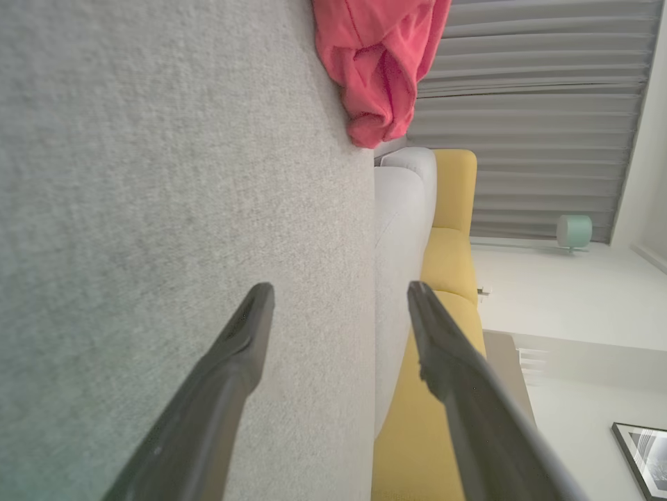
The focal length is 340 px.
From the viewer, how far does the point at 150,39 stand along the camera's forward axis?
0.317ft

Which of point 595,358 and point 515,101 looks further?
point 515,101

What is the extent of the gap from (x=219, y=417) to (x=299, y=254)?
0.125 metres

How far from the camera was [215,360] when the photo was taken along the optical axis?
0.075 metres

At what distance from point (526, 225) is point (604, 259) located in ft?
2.533

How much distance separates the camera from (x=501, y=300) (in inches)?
90.33

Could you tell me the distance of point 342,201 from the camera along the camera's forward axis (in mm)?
248

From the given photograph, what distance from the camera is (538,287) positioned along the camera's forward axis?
2470 mm

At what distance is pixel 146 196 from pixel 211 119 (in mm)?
38

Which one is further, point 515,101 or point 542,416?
point 515,101

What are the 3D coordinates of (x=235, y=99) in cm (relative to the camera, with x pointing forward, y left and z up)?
(13.1, 3.7, 5.7)

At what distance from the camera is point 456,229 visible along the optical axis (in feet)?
9.294

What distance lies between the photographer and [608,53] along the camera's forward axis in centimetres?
287.0

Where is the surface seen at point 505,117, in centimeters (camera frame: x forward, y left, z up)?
(326.7, -165.8, 127.7)

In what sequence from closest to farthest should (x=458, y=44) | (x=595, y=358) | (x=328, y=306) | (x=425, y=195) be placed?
(x=328, y=306) → (x=425, y=195) → (x=595, y=358) → (x=458, y=44)

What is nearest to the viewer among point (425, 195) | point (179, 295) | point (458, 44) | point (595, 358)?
point (179, 295)

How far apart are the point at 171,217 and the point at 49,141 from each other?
0.122ft

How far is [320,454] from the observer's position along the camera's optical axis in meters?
0.232

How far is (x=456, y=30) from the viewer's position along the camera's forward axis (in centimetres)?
316.0

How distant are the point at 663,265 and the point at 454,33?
2.713 meters

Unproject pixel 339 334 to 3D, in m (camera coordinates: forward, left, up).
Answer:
(0.255, -0.005, -0.064)

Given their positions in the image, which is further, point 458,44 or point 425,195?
point 458,44

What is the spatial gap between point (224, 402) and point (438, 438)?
1.013 metres
